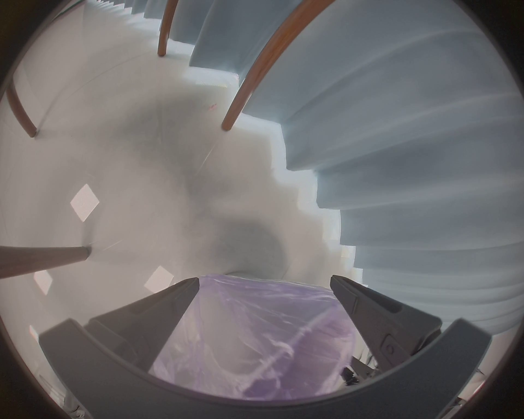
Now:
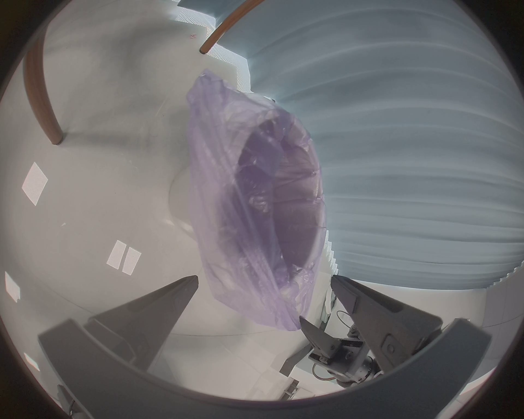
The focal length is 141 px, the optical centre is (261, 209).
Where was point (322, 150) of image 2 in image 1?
[371, 230]
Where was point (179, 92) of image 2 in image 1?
[201, 192]
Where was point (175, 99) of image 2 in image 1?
[196, 202]
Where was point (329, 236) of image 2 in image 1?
hidden
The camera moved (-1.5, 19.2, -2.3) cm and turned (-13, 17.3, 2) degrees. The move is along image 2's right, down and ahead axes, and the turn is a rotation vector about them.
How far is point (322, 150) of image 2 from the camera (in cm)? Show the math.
Same point in image 1: (371, 230)
Lens distortion: too large to triangulate
Estimated depth ≈ 51.3 cm
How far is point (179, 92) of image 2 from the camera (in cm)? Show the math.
Same point in image 1: (201, 192)
Lens distortion: too large to triangulate
Estimated depth ≈ 25.1 cm
